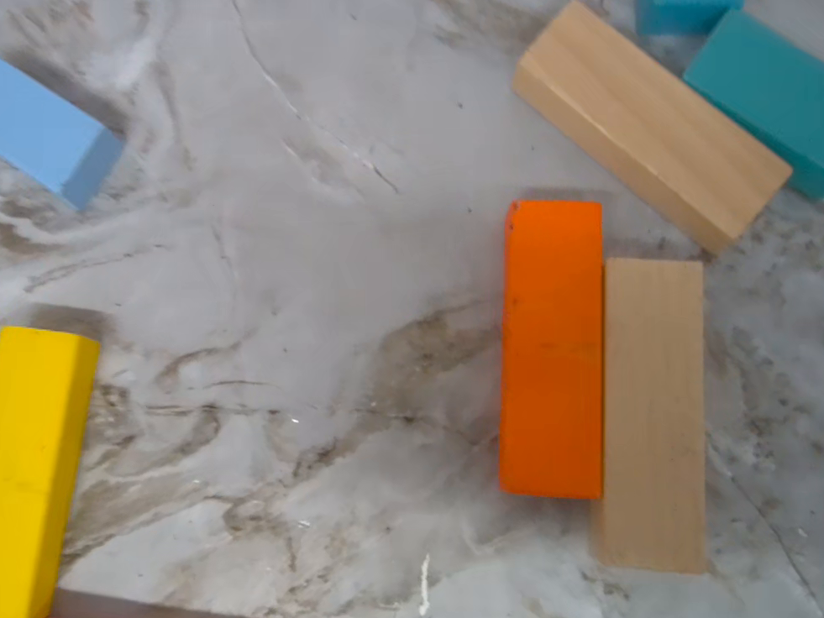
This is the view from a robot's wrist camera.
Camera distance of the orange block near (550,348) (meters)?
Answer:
0.179 meters from the camera.
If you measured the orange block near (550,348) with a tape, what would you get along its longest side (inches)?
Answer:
Looks like 3.5 inches.
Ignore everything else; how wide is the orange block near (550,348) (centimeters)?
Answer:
3.1 centimeters wide.
